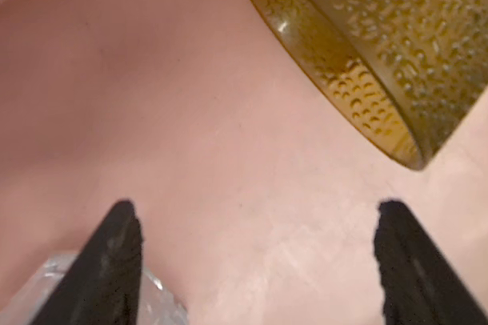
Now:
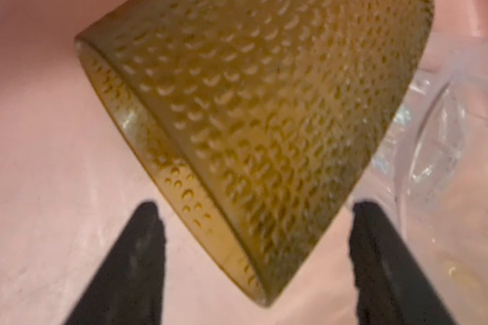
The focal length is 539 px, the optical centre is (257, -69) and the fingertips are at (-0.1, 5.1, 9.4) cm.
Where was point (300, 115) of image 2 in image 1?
out of view
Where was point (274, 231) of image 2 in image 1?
[433, 98]
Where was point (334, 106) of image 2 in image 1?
out of view
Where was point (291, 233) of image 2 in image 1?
[448, 96]
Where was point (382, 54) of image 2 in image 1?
out of view
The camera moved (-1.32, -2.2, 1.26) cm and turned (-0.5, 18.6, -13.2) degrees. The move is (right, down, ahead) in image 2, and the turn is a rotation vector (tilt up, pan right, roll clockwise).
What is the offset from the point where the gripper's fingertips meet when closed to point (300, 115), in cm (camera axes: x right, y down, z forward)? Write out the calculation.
In image 1: out of view, so can't triangulate
Estimated depth ≈ 10.7 cm
Right of the camera ≈ 0.9 cm
Down from the camera ≈ 3.4 cm
From the fingertips = (right, down, depth) − fingertips = (0.9, 3.4, 10.7) − (-0.1, 5.1, 9.4) = (1.0, -1.7, 1.3) cm
Would closing now pinch that exact spot? no
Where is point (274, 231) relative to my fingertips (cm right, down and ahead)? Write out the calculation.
In image 1: (433, 98)
Lens distortion: small
Corrected for the turn = (433, 98) rotated by (0.5, -18.6, 13.2) degrees = (214, 101)
Parallax in y = 101 − 231 = -130 px
Pixels from centre = 101 − (-69) = 170 px
Depth = (focal length × move down − pixels from centre × move ahead) / parallax = (539 × (-2.2) − 170 × 1.26) / (-130) = (-1185.8 − 214.2) / (-130) = -1400 / (-130) = 10.8 cm
Right of the camera ≈ 0.3 cm
Down from the camera ≈ 5.6 cm
From the fingertips = (right, down, depth) − fingertips = (0.3, 5.6, 10.8) − (-0.1, 5.1, 9.4) = (0.4, 0.5, 1.4) cm
Would closing now pinch that exact spot? maybe
